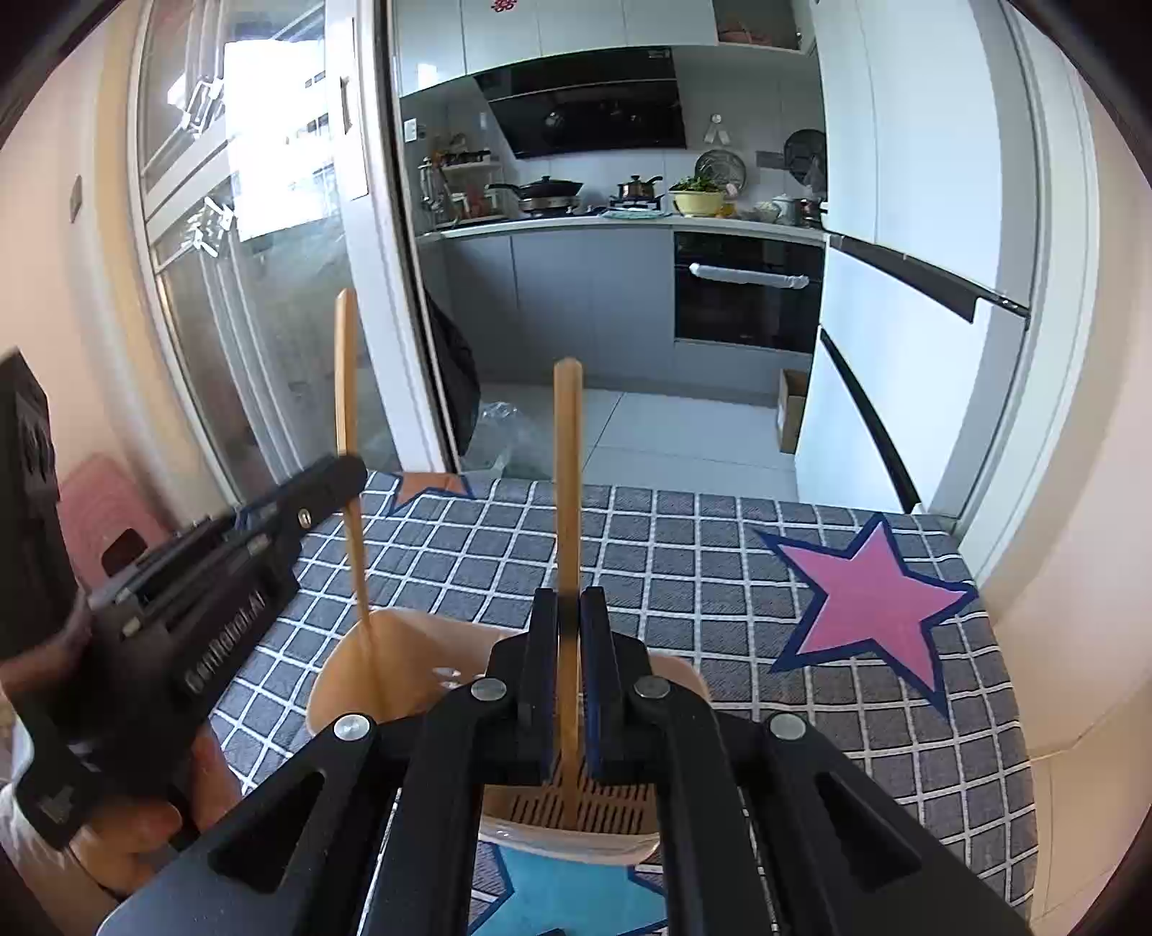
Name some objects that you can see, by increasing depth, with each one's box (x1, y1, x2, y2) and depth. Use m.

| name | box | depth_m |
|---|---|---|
| clear plastic bag | [464, 402, 552, 480] | 0.975 |
| cardboard box | [777, 369, 809, 454] | 1.404 |
| yellow plant pot | [672, 192, 724, 217] | 1.442 |
| black built-in oven | [675, 231, 824, 354] | 1.460 |
| cooking pot | [618, 175, 663, 200] | 1.561 |
| cooking pot | [487, 176, 583, 199] | 1.641 |

